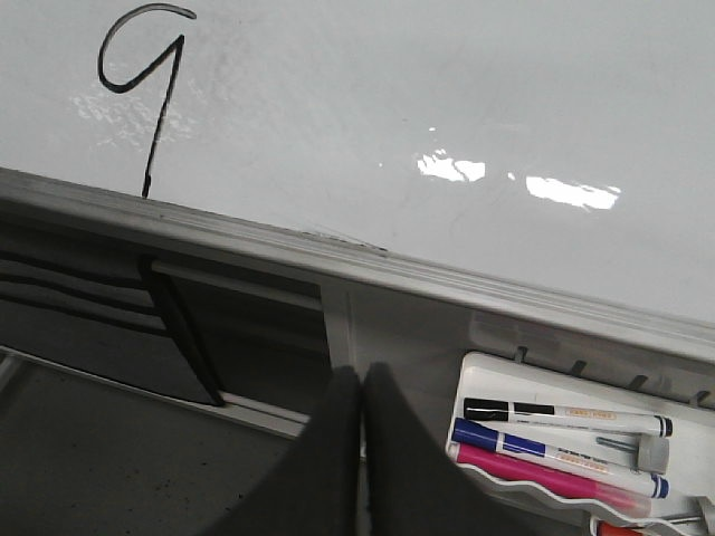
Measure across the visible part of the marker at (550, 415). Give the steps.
Real size ≈ 14.5 cm
Edge pixels: (464, 408), (671, 426)
Size in the image = √((671 - 464)² + (426 - 408)²) = 208 px
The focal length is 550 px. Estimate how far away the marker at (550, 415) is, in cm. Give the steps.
Distance = focal length × real size / size in the image = 550 × 14.5 / 208 = 38.3 cm
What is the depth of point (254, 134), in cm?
30.0
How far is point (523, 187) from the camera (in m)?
0.271
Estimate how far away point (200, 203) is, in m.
0.317
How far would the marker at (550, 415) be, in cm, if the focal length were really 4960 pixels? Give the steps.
Distance = focal length × real size / size in the image = 4960 × 14.5 / 208 = 345.8 cm
